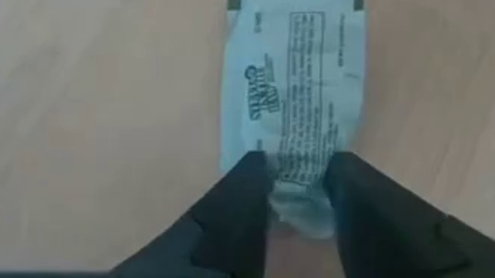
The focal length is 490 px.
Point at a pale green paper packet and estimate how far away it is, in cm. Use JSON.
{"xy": [292, 76], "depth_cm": 11.1}
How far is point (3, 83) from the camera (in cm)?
11.5
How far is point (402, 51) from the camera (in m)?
0.119
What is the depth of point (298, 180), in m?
0.104
